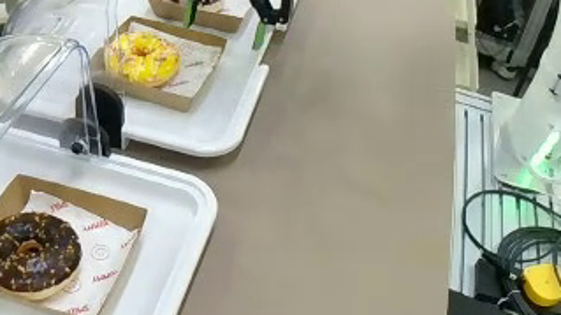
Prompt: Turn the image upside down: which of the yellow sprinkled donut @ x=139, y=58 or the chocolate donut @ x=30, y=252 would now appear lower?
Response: the yellow sprinkled donut

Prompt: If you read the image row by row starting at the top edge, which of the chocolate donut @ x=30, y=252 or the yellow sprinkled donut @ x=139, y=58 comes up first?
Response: the yellow sprinkled donut

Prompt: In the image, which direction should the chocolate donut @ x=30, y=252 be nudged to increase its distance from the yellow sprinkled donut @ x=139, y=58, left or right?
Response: left

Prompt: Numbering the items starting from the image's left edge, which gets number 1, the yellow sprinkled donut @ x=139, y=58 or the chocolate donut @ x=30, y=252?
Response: the chocolate donut

